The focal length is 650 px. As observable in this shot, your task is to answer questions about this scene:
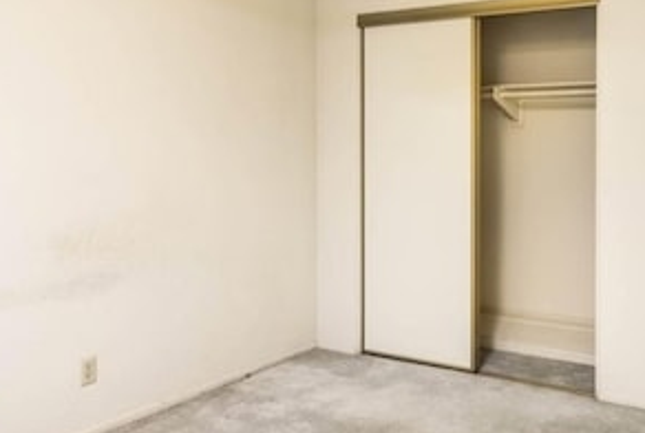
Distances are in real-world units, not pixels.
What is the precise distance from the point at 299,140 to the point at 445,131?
2.97 feet

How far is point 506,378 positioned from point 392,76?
1.80 m

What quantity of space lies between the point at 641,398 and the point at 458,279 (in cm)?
114

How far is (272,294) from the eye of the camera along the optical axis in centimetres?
388

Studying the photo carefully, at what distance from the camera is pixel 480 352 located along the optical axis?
12.7 ft

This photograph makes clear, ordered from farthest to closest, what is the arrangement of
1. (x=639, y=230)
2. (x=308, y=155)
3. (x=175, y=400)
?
(x=308, y=155) → (x=175, y=400) → (x=639, y=230)

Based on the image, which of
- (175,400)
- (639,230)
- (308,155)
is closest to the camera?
(639,230)

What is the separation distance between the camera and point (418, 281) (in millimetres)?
3759

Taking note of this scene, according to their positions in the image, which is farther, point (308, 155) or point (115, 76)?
point (308, 155)

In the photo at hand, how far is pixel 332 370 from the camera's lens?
3740 millimetres

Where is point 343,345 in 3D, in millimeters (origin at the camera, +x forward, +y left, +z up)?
(4055, -157, -765)

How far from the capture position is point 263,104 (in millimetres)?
3723

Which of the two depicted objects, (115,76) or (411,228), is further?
(411,228)

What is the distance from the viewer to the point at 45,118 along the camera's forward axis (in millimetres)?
2866

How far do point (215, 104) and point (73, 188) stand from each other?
816mm

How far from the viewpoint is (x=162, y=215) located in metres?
3.31

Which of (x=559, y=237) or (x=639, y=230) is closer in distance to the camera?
(x=639, y=230)

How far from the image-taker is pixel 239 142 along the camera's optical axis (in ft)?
11.9

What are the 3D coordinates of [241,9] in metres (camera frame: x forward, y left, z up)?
(3.55, 0.41, 1.11)

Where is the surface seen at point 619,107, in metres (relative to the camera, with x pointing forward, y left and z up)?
(2.84, -1.41, 0.52)

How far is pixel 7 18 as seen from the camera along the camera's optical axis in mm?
2724

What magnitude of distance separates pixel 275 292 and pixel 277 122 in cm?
97

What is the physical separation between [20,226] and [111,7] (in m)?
0.98
